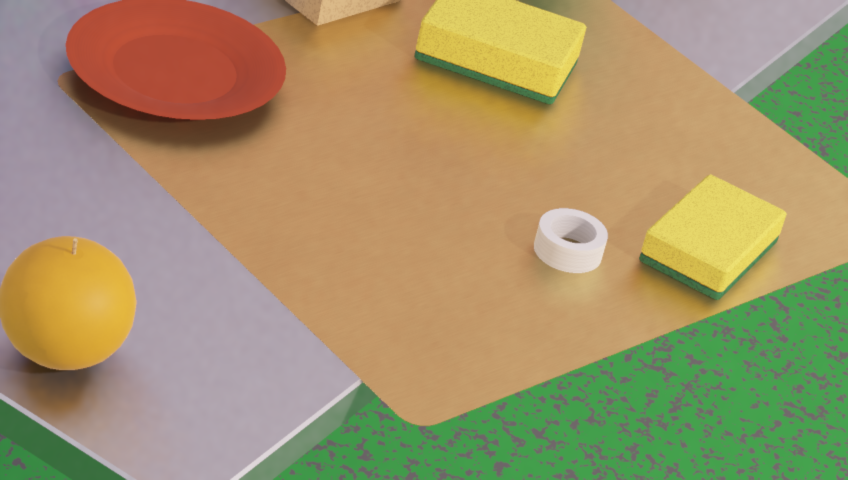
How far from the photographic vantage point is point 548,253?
1637mm

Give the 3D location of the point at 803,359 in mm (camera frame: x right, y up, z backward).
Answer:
(501, -158, -3209)

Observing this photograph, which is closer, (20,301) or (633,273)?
(20,301)

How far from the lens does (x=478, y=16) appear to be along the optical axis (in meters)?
1.818

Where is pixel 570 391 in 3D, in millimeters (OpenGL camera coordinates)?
(185, -191, -3065)

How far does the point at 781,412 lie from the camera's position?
10.202ft

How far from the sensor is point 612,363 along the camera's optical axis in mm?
3127

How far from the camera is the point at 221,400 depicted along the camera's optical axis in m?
1.467

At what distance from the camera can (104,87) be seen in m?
1.690

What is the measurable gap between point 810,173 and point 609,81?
0.555 ft

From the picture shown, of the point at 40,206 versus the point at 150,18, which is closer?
the point at 40,206

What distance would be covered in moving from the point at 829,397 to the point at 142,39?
63.27 inches

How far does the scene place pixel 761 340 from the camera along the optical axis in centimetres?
322.6

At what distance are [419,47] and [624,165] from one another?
182mm

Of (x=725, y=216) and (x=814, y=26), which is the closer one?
(x=725, y=216)

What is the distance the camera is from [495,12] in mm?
1828

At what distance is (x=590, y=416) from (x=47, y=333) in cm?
167.8
